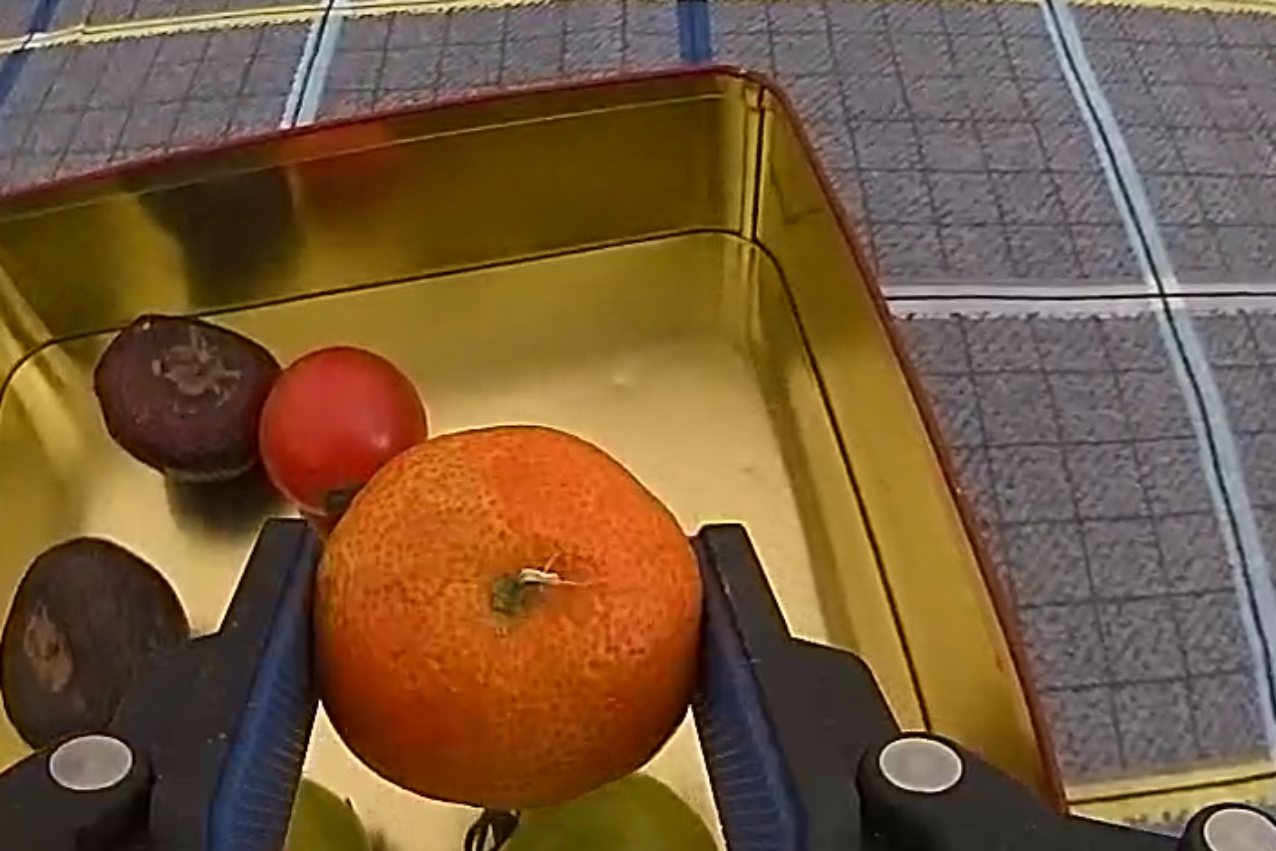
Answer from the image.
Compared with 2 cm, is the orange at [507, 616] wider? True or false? True
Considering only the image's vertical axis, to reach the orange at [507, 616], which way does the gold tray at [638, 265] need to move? Down
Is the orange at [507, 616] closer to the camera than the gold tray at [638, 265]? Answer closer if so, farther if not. Closer
